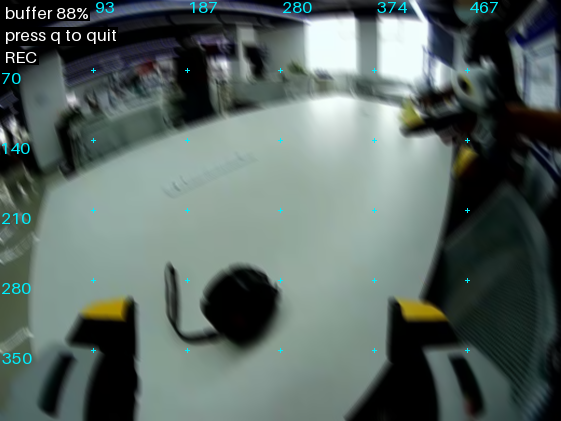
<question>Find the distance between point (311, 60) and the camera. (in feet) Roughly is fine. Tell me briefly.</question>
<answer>19 feet or so.</answer>
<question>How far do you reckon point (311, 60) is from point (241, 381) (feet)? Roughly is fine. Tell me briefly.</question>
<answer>It comes to 24 feet.</answer>
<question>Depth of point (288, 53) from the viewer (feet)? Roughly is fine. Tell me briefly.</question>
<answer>Maybe 20 feet.</answer>
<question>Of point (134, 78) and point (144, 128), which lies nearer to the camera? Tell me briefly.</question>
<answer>Should be point (144, 128).</answer>
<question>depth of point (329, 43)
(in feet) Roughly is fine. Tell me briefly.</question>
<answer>17 feet.</answer>
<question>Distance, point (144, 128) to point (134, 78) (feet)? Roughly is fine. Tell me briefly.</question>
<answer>Roughly 18 feet.</answer>
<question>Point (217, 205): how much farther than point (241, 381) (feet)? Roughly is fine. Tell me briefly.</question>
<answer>1 foot.</answer>
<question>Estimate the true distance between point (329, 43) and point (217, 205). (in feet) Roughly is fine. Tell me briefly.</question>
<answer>~22 feet</answer>
